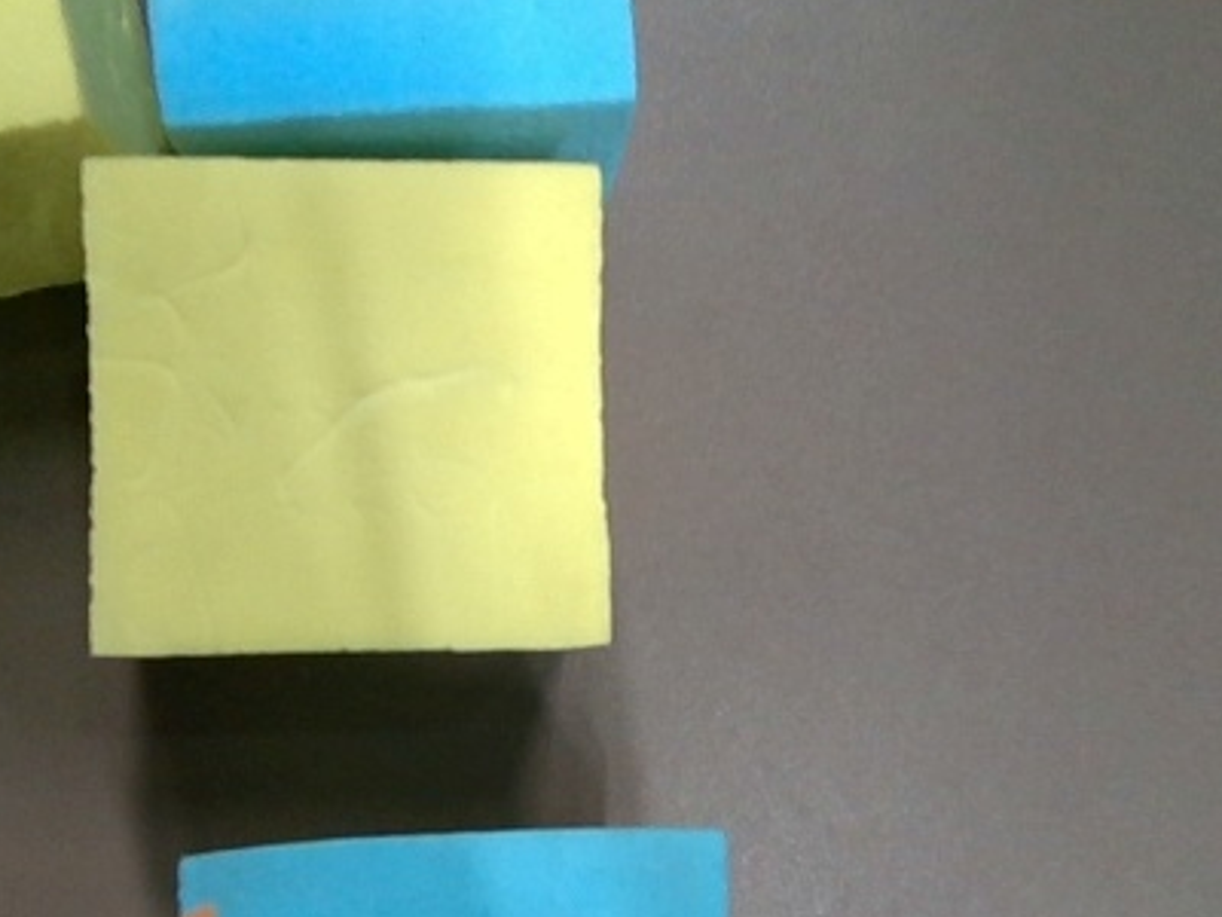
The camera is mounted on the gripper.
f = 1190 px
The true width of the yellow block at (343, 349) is 60 mm.
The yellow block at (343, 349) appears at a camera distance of 141 mm.
